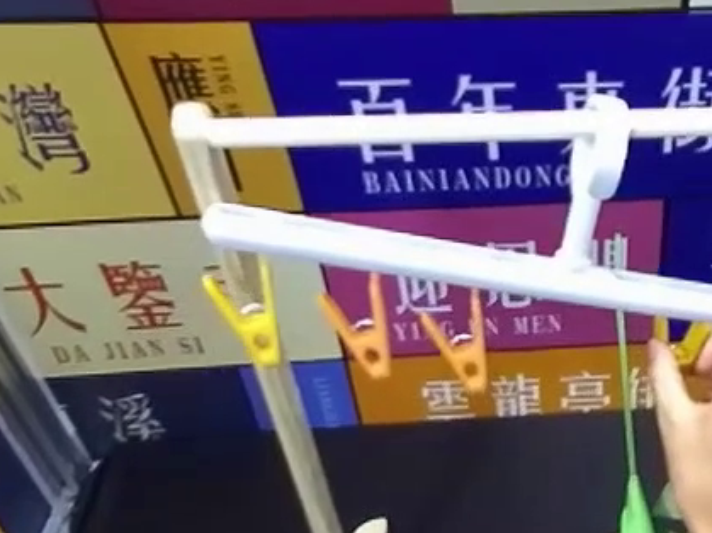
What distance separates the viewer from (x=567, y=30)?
683mm

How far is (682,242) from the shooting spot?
787 millimetres

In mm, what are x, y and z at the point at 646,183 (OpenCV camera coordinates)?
(244, -76, 756)

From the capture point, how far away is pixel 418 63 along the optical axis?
717 millimetres

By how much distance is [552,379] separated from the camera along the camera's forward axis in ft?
2.966

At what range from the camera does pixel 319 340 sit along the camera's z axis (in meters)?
0.929

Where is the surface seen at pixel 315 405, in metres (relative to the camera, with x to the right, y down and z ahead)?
(-0.042, 0.143, 0.962)

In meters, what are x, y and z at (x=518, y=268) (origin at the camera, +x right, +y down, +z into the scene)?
(0.086, 0.000, 0.489)

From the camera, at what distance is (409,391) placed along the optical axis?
0.943 meters

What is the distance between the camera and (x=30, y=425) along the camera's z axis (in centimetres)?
97.3

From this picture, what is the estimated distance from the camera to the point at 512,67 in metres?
0.707

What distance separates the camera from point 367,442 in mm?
945
